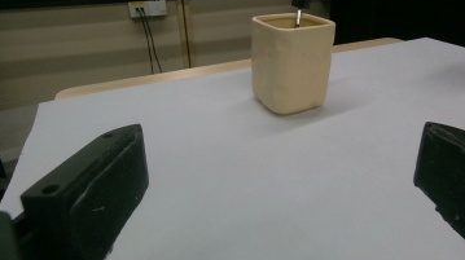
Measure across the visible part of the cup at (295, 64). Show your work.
Physical size ≈ 9.6 cm
Endpoints: (252, 61), (329, 67)
Size in pixels = √((329 - 252)² + (67 - 61)²) = 77 px
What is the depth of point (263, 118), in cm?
35.1
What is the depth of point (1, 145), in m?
1.303
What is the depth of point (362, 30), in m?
1.535
